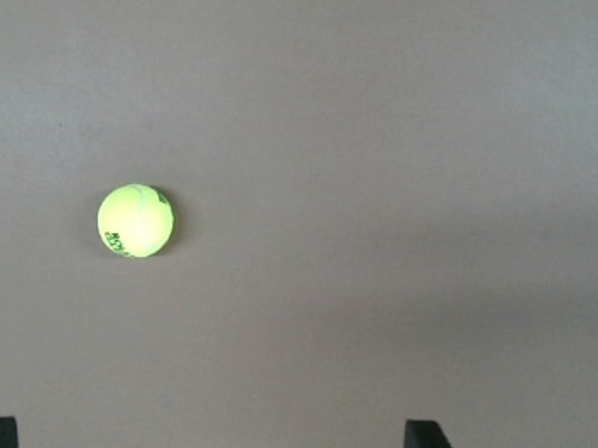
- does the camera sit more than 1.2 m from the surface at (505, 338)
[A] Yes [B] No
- [B]
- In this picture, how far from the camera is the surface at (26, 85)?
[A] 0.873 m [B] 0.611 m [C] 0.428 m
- [B]
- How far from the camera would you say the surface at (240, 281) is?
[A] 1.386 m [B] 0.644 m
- [B]
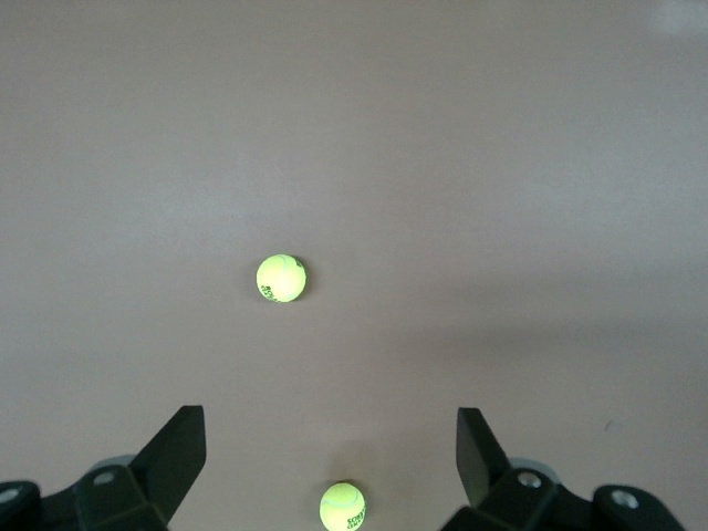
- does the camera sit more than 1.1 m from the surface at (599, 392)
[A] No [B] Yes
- [A]
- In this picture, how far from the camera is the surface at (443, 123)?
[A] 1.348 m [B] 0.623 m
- [B]
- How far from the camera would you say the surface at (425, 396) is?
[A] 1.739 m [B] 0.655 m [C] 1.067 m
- [B]
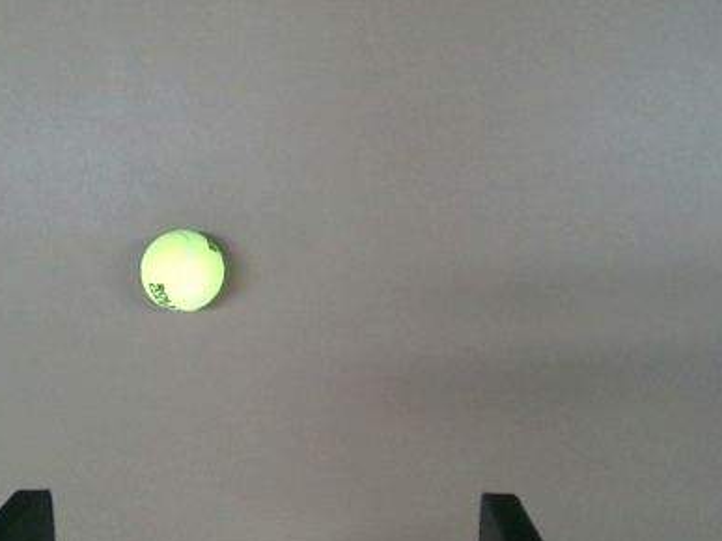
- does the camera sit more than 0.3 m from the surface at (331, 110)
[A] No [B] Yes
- [B]
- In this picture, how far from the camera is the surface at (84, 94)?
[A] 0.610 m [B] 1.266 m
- [A]
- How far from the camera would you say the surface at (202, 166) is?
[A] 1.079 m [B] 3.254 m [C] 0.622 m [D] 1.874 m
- [C]
